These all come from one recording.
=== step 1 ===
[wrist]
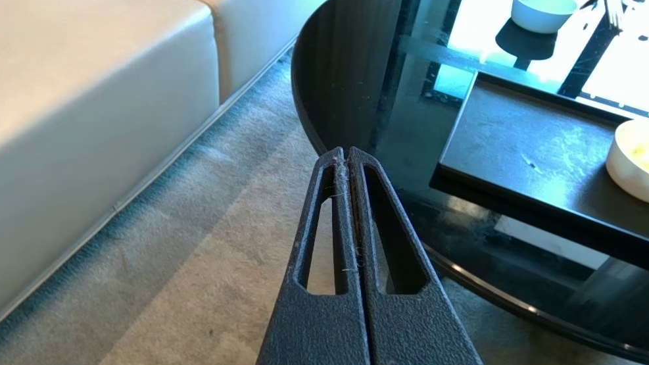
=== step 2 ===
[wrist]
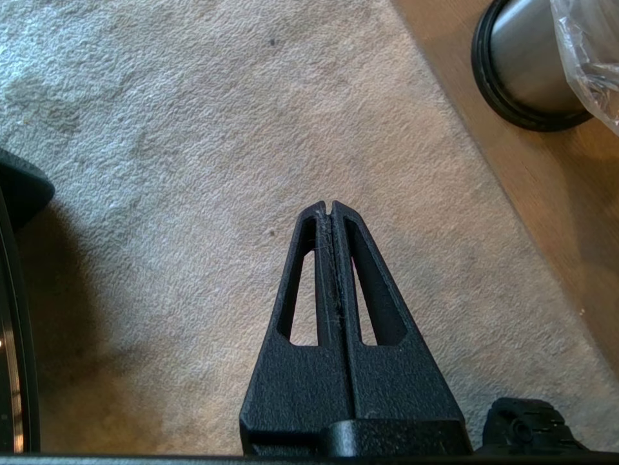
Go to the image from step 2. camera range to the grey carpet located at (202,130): 0.629 m
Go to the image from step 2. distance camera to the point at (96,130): 0.619 m
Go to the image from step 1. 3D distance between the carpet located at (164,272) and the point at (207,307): 0.130 m
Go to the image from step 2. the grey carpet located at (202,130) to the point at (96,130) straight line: 0.157 m
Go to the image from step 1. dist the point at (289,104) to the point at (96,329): 0.812 m
